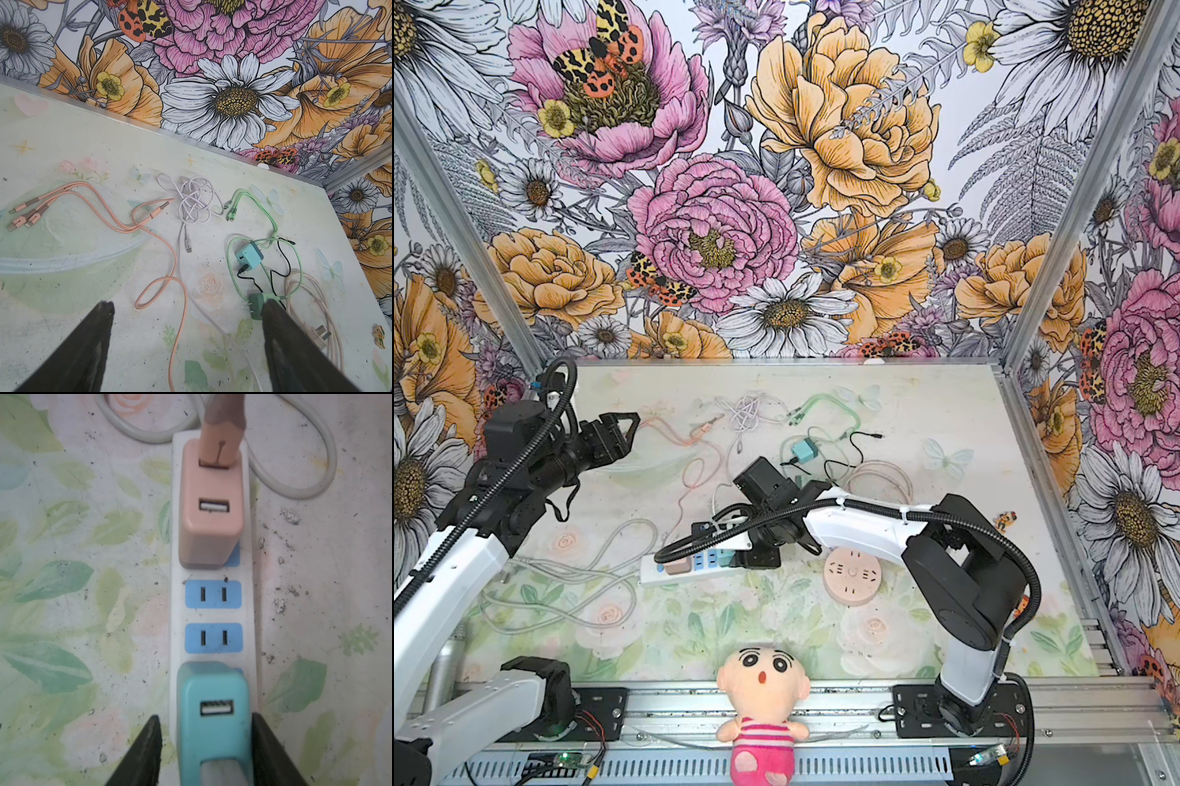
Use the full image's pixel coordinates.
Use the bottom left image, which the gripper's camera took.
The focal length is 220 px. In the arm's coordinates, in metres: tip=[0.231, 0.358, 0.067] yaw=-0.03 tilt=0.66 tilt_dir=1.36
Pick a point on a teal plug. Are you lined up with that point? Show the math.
Teal plug: pixel (213, 720)
Going straight down, the gripper lands at: (203, 727)
Offset right in the picture ≈ 0.003 m
Offset up in the picture ≈ 0.006 m
Picture right, in the arm's axes = (cos(yaw), sin(yaw)) = (cos(-0.03), sin(-0.03)) = (1.000, -0.030)
Picture up, in the arm's axes = (-sin(yaw), cos(yaw)) = (0.030, 1.000)
Move = offset right * picture right + offset up * picture up = 0.003 * (1.000, -0.030) + 0.006 * (0.030, 1.000) = (0.003, 0.006) m
New position = tip + move = (0.231, 0.358) + (0.003, 0.006) = (0.234, 0.364) m
Length of the move = sqrt(0.003^2 + 0.006^2) = 0.007 m
Lined up (within 0.02 m)? 0.007 < 0.02, so yes
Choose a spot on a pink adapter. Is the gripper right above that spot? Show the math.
Pink adapter: pixel (212, 506)
Going straight down, the gripper lands at: (203, 727)
Offset right in the picture ≈ 0.001 m
Offset up in the picture ≈ 0.085 m
Picture right, in the arm's axes = (cos(yaw), sin(yaw)) = (cos(-0.03), sin(-0.03)) = (1.000, -0.030)
Picture up, in the arm's axes = (-sin(yaw), cos(yaw)) = (0.030, 1.000)
Move = offset right * picture right + offset up * picture up = 0.001 * (1.000, -0.030) + 0.085 * (0.030, 1.000) = (0.004, 0.085) m
New position = tip + move = (0.231, 0.358) + (0.004, 0.085) = (0.235, 0.443) m
Length of the move = sqrt(0.004^2 + 0.085^2) = 0.085 m
Lined up (within 0.02 m)? 0.085 >= 0.02, so no
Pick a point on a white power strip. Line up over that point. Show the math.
White power strip: pixel (213, 614)
Going straight down, the gripper lands at: (203, 727)
Offset right in the picture ≈ 0.011 m
Offset up in the picture ≈ 0.047 m
Picture right, in the arm's axes = (cos(yaw), sin(yaw)) = (cos(-0.03), sin(-0.03)) = (1.000, -0.030)
Picture up, in the arm's axes = (-sin(yaw), cos(yaw)) = (0.030, 1.000)
Move = offset right * picture right + offset up * picture up = 0.011 * (1.000, -0.030) + 0.047 * (0.030, 1.000) = (0.012, 0.047) m
New position = tip + move = (0.231, 0.358) + (0.012, 0.047) = (0.243, 0.405) m
Length of the move = sqrt(0.012^2 + 0.047^2) = 0.049 m
Already lined up (within 0.02 m)? 0.049 >= 0.02, so no
